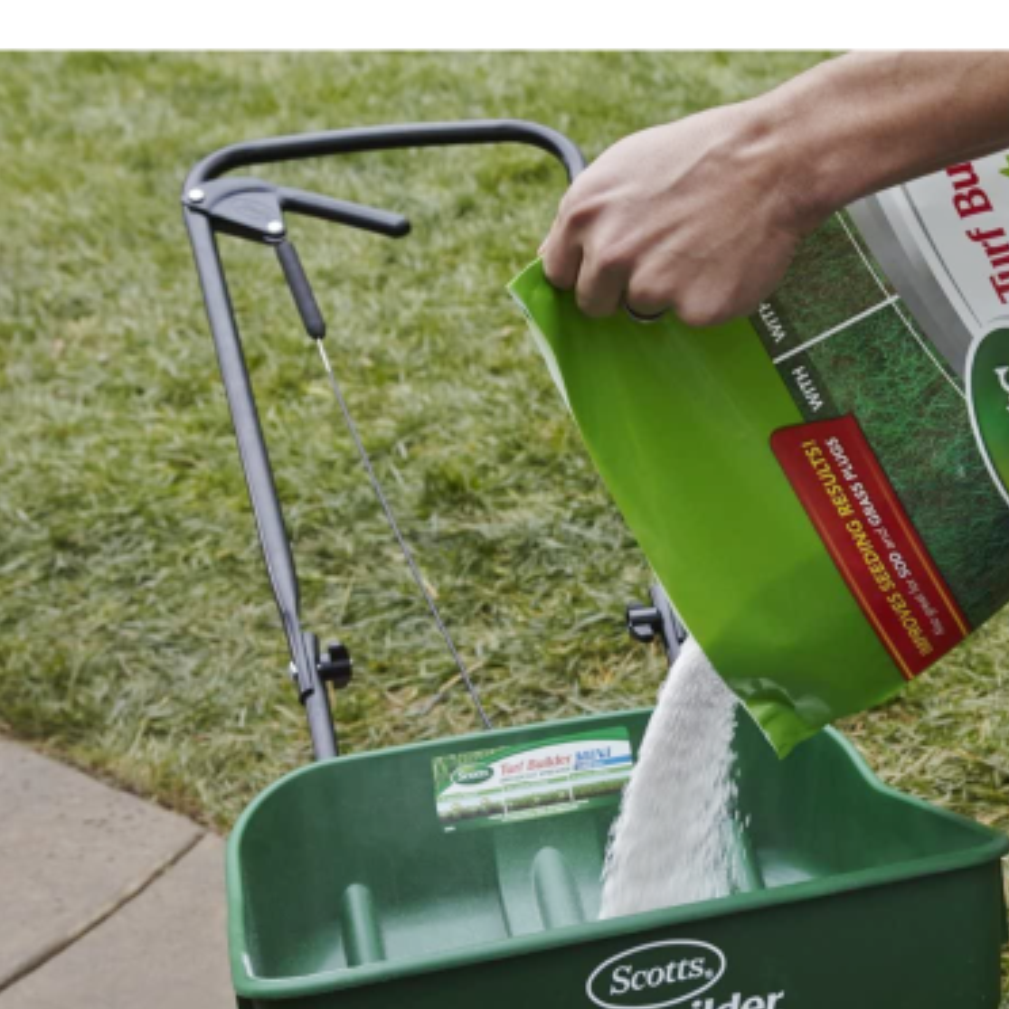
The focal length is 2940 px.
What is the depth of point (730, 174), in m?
1.753
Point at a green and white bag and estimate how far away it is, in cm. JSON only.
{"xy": [961, 386], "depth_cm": 190.5}
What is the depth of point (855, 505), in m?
1.920
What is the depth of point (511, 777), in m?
2.279
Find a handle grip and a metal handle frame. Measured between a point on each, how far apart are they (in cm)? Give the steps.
Handle grip: pixel (345, 212), depth ≈ 229.5 cm
Metal handle frame: pixel (231, 337), depth ≈ 231.4 cm
Offset in the image plane ≈ 13.3 cm
Depth offset = 231.4 − 229.5 = 1.9 cm
Total distance = √(offset in the image plane² + depth offset²) = √(13.3² + 1.9²) = 13.4 cm
